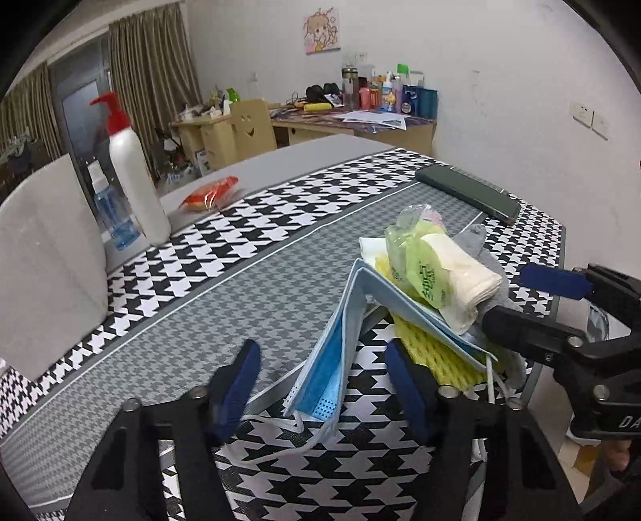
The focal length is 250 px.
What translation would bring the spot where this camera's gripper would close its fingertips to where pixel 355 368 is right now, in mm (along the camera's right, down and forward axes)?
(21, 19, 12)

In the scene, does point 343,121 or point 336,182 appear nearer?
point 336,182

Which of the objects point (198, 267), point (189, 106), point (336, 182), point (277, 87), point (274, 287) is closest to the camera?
point (274, 287)

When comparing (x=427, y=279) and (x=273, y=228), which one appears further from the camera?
(x=273, y=228)

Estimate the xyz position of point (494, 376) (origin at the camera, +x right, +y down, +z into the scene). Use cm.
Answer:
(11.4, 6.5, 12.6)

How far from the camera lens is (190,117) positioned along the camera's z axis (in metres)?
1.835

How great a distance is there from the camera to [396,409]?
0.123 m

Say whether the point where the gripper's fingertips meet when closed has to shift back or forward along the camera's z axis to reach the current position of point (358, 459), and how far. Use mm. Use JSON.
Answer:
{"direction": "back", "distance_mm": 26}

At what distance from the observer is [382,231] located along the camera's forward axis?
23.8cm

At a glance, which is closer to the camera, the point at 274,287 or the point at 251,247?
the point at 274,287

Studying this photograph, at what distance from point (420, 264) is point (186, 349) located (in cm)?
16.6

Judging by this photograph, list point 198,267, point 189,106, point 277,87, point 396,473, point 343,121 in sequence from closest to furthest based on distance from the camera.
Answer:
1. point 396,473
2. point 198,267
3. point 343,121
4. point 277,87
5. point 189,106

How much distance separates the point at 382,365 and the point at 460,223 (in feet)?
0.657

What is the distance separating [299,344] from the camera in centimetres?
15.7

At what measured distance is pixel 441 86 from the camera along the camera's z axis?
0.727 m

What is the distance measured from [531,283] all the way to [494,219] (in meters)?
0.167

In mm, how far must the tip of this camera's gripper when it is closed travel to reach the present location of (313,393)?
30

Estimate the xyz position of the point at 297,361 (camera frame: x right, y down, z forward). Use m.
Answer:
(-0.015, 0.051, 0.149)

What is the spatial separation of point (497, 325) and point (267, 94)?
2180 millimetres

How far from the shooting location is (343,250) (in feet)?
0.719

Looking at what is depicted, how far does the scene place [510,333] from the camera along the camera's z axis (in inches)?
3.36

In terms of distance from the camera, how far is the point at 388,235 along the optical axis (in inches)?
5.65

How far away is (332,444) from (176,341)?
131mm

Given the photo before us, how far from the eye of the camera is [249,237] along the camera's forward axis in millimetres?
243

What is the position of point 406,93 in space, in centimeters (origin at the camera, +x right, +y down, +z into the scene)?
(37.0, -82.2, 81.5)

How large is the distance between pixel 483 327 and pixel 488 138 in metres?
1.064

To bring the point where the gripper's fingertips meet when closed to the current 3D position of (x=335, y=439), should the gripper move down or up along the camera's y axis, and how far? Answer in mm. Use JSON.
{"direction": "down", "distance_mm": 51}
